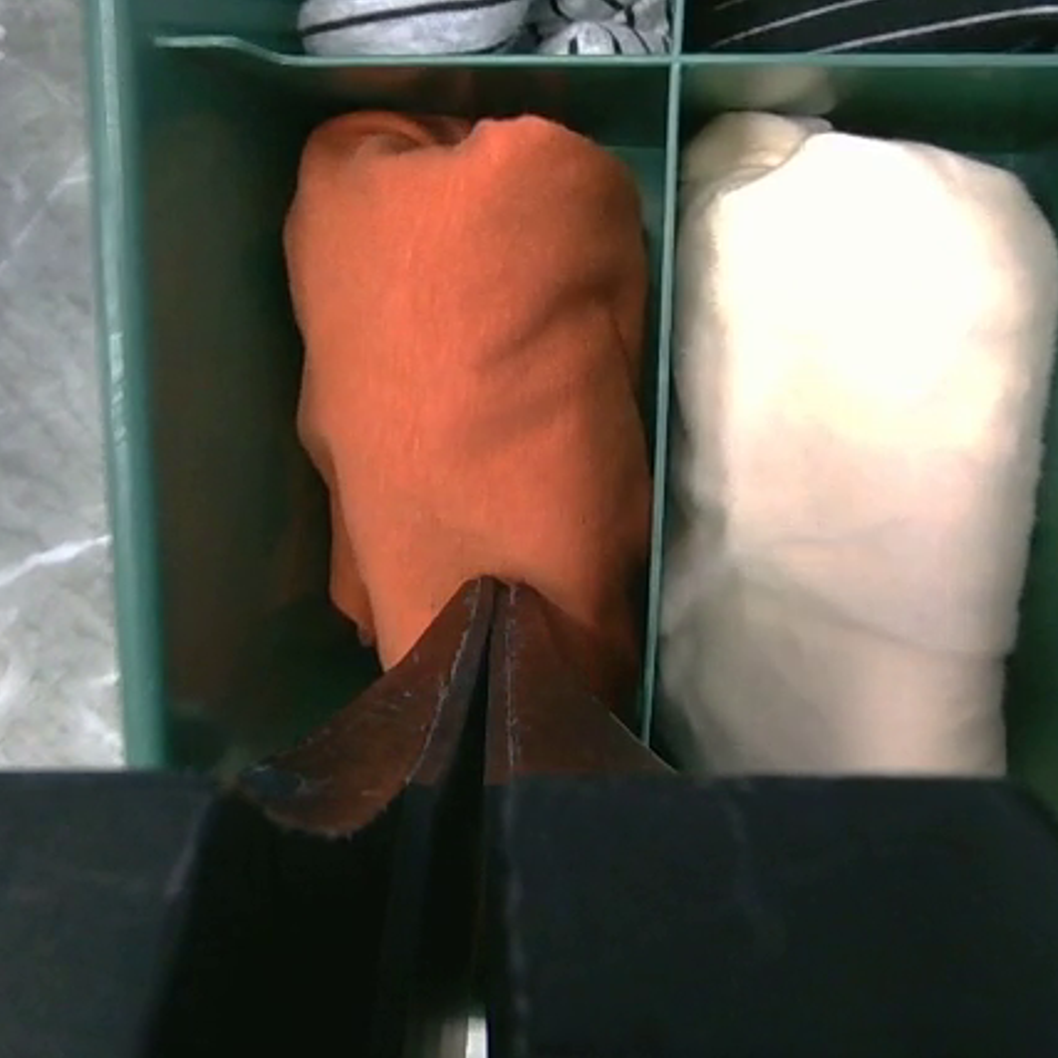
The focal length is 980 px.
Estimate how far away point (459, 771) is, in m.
0.08
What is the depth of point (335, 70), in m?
0.12
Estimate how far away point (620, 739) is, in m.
0.09
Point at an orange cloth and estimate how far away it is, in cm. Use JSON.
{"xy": [469, 258], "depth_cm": 12.3}
